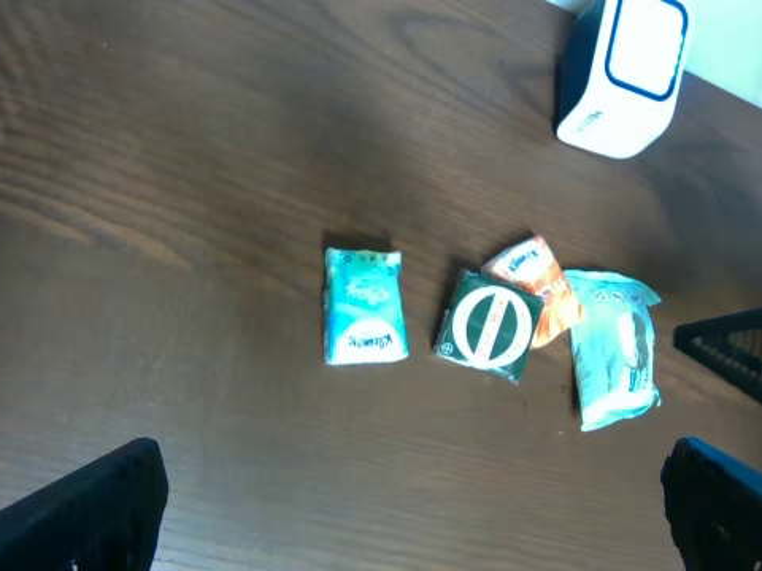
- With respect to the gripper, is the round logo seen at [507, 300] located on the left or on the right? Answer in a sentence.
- The round logo seen at [507, 300] lies to the gripper's right.
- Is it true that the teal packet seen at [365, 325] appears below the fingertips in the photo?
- No.
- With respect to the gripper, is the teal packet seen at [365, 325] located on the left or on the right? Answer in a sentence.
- The teal packet seen at [365, 325] lies to the gripper's left.
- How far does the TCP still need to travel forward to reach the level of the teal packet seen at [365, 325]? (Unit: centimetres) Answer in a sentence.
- The fingertips would draw level with the teal packet seen at [365, 325] after a forward move of 21 cm.
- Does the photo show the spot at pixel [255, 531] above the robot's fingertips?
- No.
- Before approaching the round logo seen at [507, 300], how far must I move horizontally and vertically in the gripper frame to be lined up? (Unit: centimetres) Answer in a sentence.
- The gripper should go 7 cm to the right and 9 cm down.
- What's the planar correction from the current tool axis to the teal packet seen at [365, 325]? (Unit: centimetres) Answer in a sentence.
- It's 3 cm to the left and 10 cm down in the gripper's frame.
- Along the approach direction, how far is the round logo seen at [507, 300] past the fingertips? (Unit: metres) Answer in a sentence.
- The fingertips would draw level with the round logo seen at [507, 300] after a forward move of 0.25 m.
